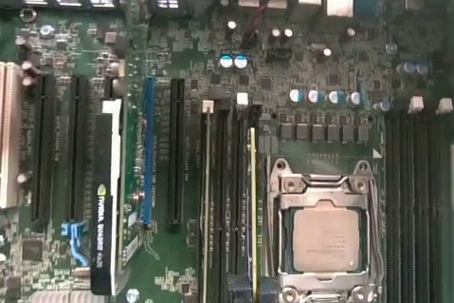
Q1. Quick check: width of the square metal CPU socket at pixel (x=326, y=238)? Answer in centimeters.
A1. Roughly 4.4 centimetres

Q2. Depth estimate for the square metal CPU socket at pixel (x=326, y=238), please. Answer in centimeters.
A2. Roughly 24.0 centimetres

